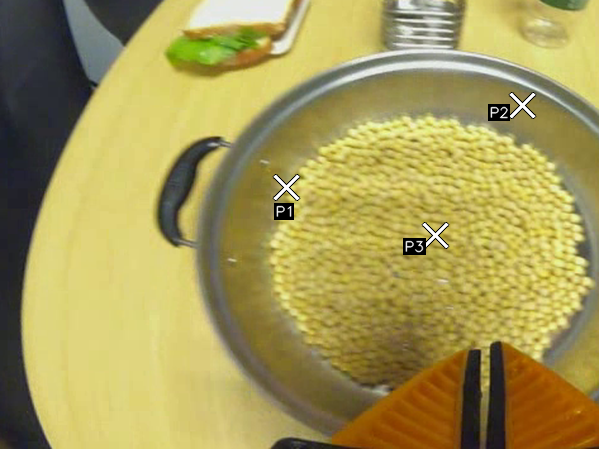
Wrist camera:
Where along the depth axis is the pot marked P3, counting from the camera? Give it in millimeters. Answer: About 240 millimetres
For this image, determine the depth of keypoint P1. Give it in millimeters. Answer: About 270 millimetres
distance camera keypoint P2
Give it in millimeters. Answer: About 227 millimetres
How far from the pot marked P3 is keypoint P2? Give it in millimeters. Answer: About 117 millimetres
